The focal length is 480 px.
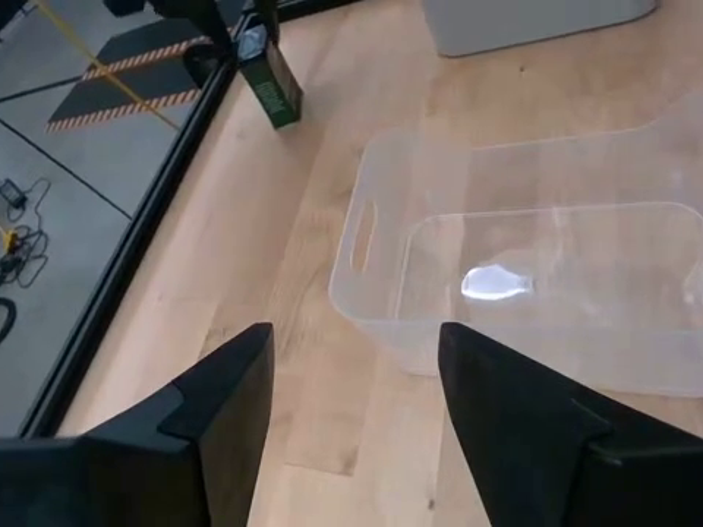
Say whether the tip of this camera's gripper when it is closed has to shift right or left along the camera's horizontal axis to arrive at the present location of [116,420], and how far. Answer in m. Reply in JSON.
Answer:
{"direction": "left", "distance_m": 0.033}

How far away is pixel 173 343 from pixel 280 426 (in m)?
0.126

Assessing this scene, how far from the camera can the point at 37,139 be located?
112.68 inches

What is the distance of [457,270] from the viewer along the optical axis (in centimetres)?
32.5

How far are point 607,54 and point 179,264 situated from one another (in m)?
0.396

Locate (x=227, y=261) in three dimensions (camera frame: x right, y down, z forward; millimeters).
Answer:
(-107, -2, 403)

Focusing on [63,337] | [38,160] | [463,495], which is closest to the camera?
[463,495]

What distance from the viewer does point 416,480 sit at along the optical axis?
0.846 ft

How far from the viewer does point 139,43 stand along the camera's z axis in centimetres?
315.5

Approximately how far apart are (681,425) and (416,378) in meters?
0.130

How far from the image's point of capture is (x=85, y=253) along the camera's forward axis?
6.414ft

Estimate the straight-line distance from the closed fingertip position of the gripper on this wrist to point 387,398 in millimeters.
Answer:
192

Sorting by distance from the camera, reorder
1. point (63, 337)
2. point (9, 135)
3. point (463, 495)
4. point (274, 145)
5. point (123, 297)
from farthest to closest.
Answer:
point (9, 135) > point (63, 337) > point (274, 145) > point (123, 297) > point (463, 495)

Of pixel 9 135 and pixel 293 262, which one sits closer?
pixel 293 262

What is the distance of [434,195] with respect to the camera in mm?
368

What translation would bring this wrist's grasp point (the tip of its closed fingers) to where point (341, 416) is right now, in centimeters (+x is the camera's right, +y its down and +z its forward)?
(-0.7, 7.4, 18.2)

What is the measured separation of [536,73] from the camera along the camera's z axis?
405mm

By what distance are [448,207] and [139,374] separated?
0.894ft

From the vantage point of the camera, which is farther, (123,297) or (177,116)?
(177,116)

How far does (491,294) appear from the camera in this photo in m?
0.307

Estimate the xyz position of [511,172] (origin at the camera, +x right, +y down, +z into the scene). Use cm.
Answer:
(11.6, -6.6, 35.6)

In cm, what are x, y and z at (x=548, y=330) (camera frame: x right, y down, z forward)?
(11.3, 3.8, 28.2)

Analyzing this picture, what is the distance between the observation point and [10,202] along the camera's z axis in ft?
8.127

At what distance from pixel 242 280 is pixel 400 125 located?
19.6 cm

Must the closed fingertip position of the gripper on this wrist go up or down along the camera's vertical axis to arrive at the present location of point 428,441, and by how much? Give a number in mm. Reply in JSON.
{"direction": "down", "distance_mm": 79}

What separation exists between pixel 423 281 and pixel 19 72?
187.32 inches

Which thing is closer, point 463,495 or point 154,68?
point 463,495
